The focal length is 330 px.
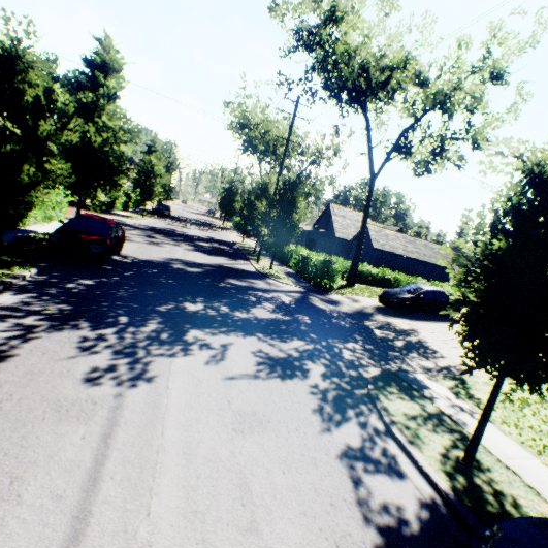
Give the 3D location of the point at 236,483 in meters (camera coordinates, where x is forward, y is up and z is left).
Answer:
(4.48, -2.86, 0.49)

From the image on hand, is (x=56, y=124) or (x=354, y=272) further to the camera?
(x=354, y=272)

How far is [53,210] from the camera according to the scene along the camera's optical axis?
792 inches

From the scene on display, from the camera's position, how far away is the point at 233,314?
38.3 ft

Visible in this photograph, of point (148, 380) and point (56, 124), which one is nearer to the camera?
point (148, 380)

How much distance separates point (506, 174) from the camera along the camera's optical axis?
5565 mm

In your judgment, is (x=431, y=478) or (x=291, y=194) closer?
(x=431, y=478)

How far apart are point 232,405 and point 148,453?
1.88 m

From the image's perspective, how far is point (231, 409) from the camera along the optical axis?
20.2ft

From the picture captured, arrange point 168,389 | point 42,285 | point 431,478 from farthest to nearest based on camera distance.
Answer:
point 42,285 > point 168,389 > point 431,478

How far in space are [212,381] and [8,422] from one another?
127 inches

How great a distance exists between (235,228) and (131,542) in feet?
193

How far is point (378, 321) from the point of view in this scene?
15.8m

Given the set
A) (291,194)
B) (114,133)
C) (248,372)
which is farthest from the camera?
(291,194)

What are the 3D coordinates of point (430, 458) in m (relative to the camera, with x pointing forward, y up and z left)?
(5.84, -3.41, -2.90)

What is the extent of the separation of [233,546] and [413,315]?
54.6ft

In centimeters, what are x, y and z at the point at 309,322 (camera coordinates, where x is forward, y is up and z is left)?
(1293, -193, -142)

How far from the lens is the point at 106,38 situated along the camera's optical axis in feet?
97.0

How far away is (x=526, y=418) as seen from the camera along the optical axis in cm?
867

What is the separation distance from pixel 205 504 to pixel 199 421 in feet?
5.27

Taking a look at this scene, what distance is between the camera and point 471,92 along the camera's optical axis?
22.4 metres

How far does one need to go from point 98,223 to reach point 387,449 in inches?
536

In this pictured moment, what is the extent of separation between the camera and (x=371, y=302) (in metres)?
19.5
